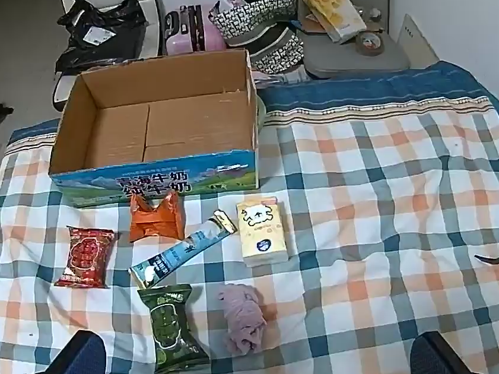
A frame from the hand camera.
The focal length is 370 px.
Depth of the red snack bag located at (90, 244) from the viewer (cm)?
About 52.8 cm from the camera.
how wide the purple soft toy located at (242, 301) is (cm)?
I'd put it at 5.0 cm.
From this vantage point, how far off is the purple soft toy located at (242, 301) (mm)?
503 mm from the camera.
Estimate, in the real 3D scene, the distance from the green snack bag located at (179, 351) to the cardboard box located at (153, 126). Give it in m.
It comes to 0.420 m.
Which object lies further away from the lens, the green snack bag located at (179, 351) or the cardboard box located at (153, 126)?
I'd go with the cardboard box.
